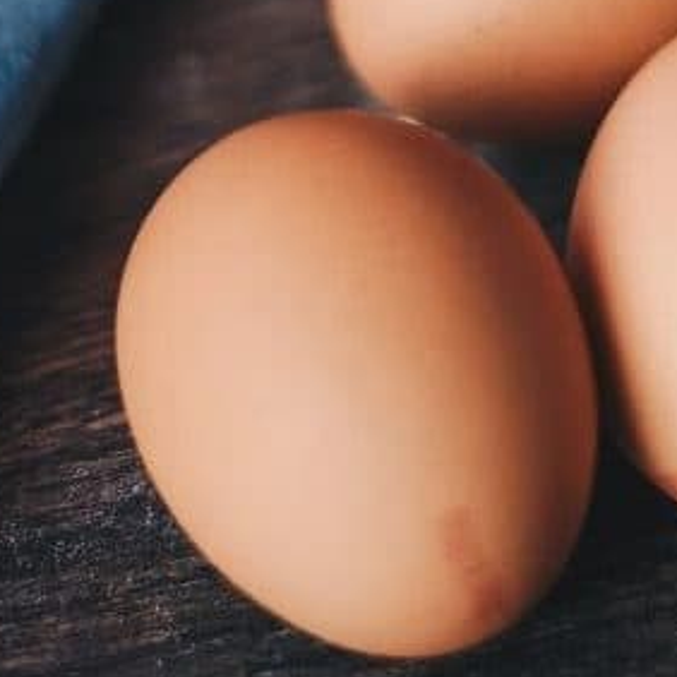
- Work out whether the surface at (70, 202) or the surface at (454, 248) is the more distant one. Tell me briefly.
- The surface at (70, 202), by depth.
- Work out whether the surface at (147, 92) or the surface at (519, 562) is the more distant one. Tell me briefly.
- The surface at (147, 92), by depth.
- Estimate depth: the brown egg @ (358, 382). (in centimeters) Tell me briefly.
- It's roughly 27.4 cm from the lens.
